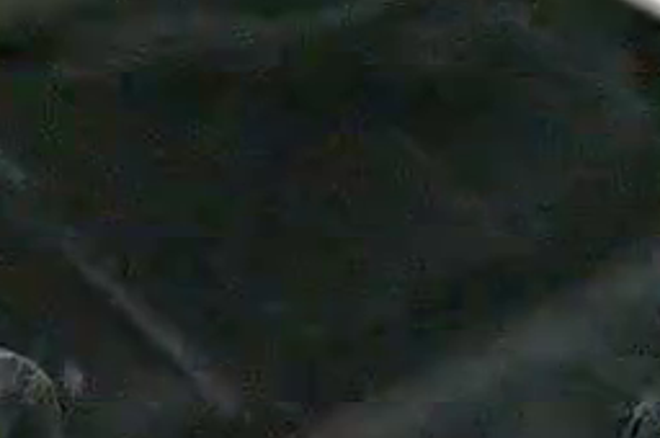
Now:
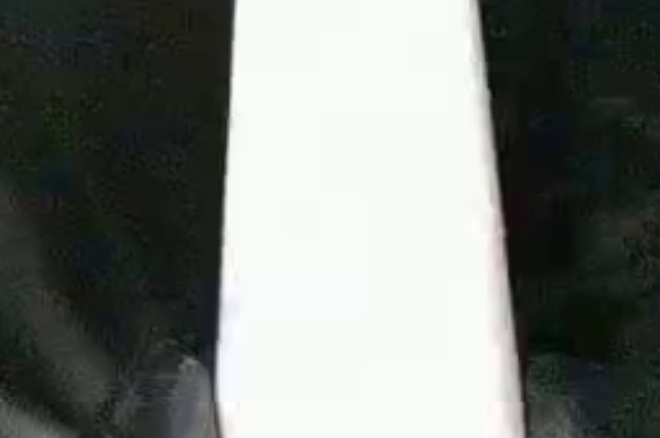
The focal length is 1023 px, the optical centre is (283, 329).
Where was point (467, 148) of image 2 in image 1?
out of view
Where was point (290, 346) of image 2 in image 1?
out of view
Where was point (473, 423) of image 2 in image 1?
out of view
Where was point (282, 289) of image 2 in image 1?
out of view
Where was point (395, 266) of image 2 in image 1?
out of view
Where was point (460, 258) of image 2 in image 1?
out of view
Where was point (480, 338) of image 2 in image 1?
out of view
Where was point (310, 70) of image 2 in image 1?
out of view
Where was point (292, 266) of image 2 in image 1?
out of view
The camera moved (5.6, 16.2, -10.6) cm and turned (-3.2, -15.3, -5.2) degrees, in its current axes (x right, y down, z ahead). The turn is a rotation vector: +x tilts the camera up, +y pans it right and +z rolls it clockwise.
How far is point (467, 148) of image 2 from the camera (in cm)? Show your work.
In image 1: out of view, so can't triangulate
Depth: about 11.4 cm
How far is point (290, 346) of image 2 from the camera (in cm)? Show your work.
In image 1: out of view, so can't triangulate
Depth: about 10.5 cm
